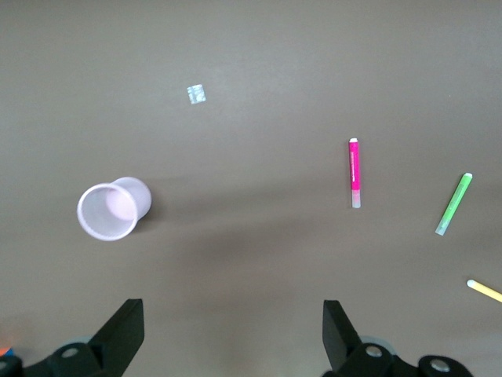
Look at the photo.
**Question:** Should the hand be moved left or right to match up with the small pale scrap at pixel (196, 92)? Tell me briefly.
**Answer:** Left.

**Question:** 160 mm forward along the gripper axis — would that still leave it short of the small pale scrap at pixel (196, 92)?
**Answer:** Yep.

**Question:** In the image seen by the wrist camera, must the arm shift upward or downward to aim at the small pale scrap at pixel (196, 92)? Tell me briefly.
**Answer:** Looks like up.

